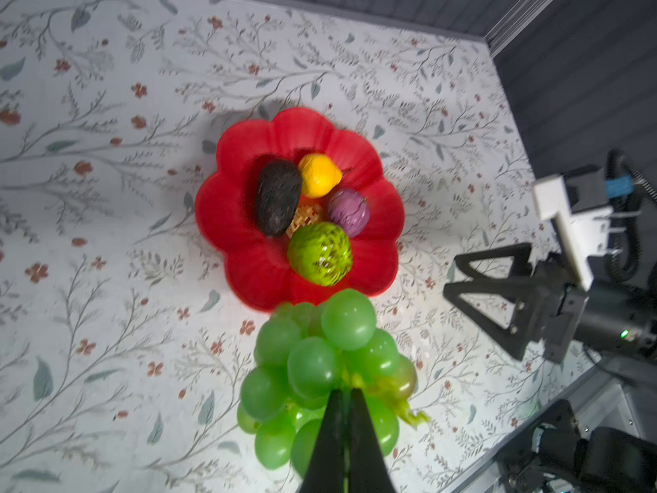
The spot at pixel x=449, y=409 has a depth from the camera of 397 millimeters.
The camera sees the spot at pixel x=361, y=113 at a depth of 457 millimeters.
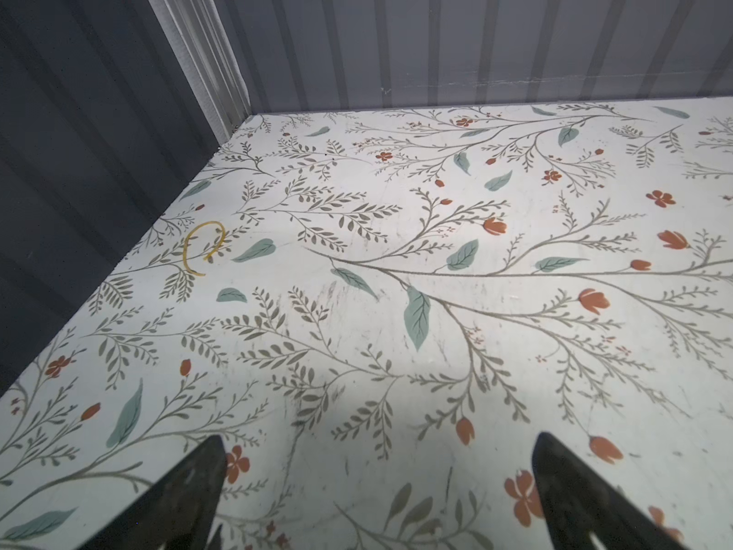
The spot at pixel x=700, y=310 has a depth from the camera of 156 millimeters.
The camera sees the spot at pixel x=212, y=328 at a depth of 195 millimeters.
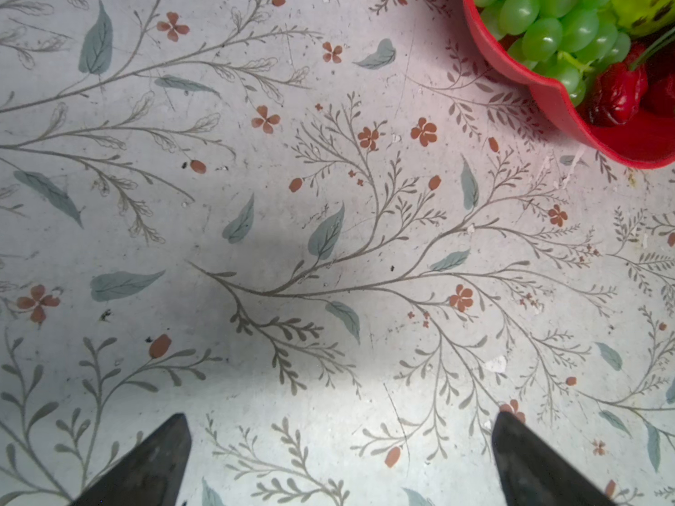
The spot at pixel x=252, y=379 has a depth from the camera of 155 millimeters.
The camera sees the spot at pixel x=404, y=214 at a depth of 179 millimeters.
